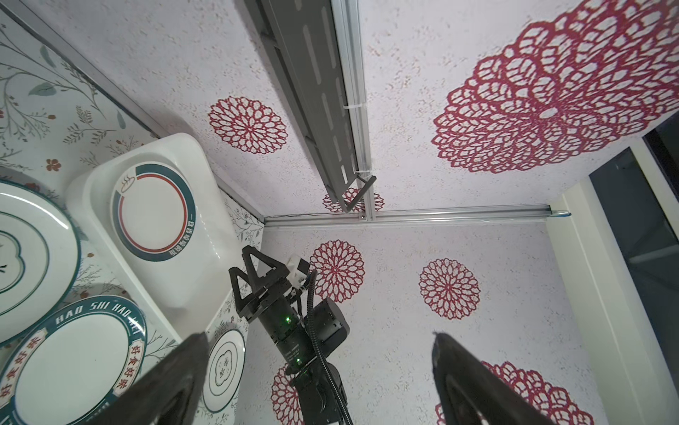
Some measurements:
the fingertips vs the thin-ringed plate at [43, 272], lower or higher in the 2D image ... Lower
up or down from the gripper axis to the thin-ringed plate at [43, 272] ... Down
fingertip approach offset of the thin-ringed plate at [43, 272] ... 18.1cm
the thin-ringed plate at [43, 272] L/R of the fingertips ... Left
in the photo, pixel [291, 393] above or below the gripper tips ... Below
